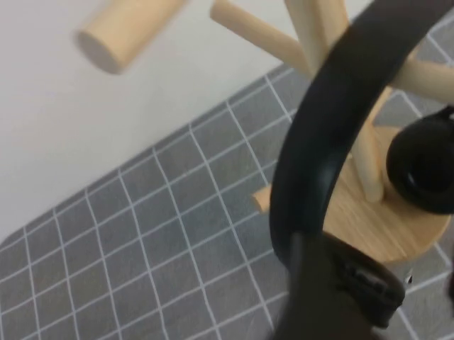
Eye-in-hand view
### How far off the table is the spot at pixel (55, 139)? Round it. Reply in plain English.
It's 4 inches up.

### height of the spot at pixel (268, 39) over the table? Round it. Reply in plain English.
Its height is 8 inches.

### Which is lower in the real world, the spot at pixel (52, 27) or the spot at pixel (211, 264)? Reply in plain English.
The spot at pixel (211, 264) is lower.

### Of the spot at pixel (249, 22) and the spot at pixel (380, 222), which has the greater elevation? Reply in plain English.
The spot at pixel (249, 22) is higher.

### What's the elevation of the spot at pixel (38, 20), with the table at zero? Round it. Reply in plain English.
Its height is 8 inches.

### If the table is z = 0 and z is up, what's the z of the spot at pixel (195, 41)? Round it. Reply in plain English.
Its height is 4 inches.

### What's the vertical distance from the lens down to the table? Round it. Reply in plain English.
The camera is at 14 inches.

